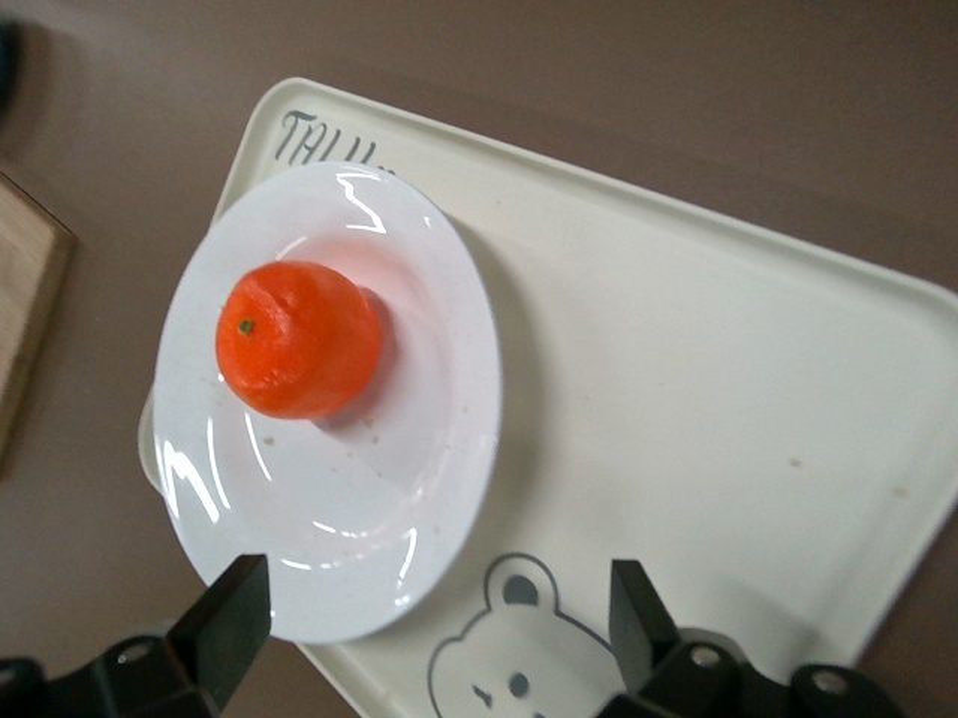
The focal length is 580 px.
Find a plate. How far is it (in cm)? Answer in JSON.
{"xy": [419, 450], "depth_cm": 25.8}
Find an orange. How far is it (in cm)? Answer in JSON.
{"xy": [298, 338], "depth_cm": 23.6}
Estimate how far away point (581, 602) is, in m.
0.23
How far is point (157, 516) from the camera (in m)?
0.38
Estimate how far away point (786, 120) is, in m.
0.21
